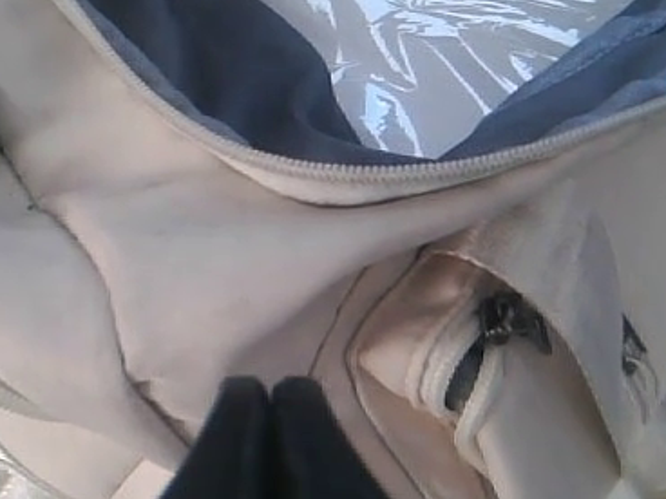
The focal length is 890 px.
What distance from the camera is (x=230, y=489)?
0.088 metres

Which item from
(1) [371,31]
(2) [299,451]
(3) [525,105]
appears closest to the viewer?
(2) [299,451]

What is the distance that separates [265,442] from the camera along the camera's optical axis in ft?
0.319

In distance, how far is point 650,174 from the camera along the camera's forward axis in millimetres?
357

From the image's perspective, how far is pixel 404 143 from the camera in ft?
1.142

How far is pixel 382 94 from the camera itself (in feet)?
1.159

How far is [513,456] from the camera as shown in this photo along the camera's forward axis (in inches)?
8.61

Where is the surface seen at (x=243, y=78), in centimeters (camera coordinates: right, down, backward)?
(-2.5, -4.8, -24.9)

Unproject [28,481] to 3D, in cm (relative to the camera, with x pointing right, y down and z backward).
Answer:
(-10.0, 7.6, -29.0)

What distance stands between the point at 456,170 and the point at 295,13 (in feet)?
0.638

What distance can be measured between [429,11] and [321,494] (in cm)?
30.9

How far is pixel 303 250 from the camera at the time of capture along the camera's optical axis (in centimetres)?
17.7

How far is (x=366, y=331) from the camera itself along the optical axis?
201 mm

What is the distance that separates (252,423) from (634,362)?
0.210 metres

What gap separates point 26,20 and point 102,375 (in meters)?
0.096

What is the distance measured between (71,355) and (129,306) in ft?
0.049

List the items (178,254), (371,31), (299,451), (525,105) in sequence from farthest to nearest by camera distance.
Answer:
(371,31), (525,105), (178,254), (299,451)

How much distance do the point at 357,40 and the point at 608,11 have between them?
0.105 metres

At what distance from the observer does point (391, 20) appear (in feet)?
1.191

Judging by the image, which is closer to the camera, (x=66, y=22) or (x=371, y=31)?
(x=66, y=22)

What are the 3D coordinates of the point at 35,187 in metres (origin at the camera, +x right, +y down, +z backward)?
(-0.069, -0.014, -0.202)

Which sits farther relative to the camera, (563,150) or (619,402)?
(619,402)
